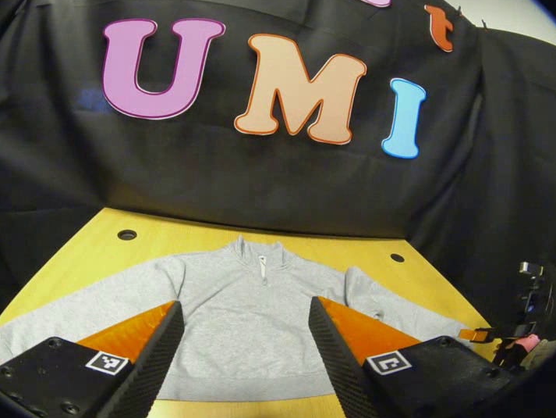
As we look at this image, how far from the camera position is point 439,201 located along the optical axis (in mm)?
869

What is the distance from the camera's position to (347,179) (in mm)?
735

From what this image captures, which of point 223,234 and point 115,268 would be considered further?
point 223,234

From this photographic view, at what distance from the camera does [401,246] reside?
0.834 meters

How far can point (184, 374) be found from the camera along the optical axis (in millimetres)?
272

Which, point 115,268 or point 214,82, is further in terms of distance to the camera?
point 214,82

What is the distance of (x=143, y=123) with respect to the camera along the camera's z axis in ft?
1.756

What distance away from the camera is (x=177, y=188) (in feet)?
2.132

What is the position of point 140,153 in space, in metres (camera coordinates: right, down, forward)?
(-0.363, -0.165, 0.576)

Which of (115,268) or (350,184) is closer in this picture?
(115,268)

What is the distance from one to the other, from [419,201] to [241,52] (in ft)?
2.683

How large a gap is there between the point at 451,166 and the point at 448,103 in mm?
271

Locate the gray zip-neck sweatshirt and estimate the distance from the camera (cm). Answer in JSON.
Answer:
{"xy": [241, 316], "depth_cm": 42.7}

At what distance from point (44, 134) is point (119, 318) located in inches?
23.31

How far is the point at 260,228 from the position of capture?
76.5 cm

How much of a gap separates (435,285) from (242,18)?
98.6 centimetres

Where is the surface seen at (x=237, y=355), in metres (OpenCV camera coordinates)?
(-0.057, 0.271, 0.338)

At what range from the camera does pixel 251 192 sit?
27.42 inches
